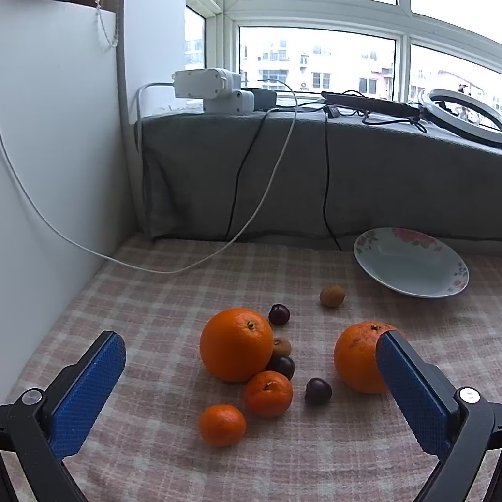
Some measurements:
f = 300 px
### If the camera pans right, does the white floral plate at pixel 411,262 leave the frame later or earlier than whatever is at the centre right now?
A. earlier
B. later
B

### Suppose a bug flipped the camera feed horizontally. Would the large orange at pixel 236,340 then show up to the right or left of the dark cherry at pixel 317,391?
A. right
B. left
A

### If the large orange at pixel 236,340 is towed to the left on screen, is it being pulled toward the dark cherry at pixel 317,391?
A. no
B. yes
A

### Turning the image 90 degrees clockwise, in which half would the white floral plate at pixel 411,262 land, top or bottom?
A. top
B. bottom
B

